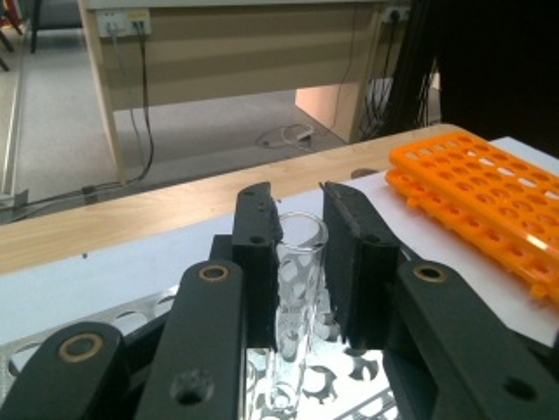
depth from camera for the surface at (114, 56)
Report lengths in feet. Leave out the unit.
4
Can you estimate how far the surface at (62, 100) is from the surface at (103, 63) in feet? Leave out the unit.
4
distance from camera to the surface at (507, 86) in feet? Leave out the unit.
4
